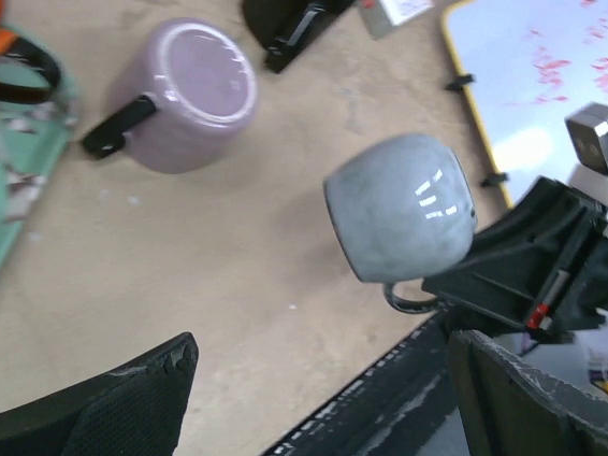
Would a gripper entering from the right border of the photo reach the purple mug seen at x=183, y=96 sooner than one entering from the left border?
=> No
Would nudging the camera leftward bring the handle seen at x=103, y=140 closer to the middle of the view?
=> Yes
